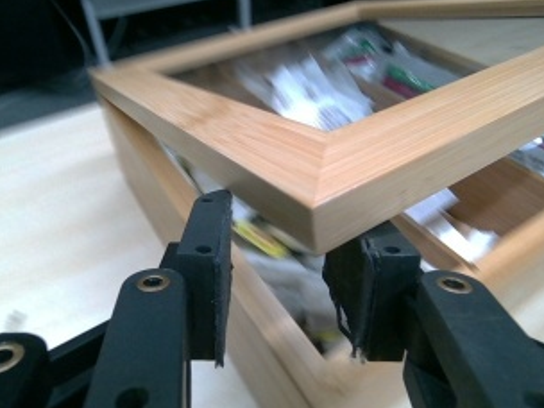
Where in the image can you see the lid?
[333, 174]

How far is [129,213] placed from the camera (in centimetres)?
27.0

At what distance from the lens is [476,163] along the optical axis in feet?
0.336

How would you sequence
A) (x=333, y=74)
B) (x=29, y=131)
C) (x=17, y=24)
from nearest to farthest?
(x=333, y=74) → (x=29, y=131) → (x=17, y=24)

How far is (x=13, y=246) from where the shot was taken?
247 mm

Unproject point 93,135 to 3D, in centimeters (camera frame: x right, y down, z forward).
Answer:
(-16.2, -6.3, 34.3)

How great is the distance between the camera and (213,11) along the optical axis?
2263mm

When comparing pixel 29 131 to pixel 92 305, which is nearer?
pixel 92 305

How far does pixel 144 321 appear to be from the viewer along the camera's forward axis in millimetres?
60

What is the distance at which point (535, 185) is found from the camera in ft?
0.631

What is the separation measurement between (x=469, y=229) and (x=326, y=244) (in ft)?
0.567

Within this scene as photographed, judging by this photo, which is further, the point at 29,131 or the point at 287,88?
the point at 29,131

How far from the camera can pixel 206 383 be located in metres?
0.186

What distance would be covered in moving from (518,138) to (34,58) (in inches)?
76.16

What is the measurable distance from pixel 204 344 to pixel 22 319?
18.2 centimetres

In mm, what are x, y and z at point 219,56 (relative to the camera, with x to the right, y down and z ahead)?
(-38, -106, 278)

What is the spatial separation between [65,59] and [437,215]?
1.820 metres

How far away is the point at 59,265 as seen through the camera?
235mm
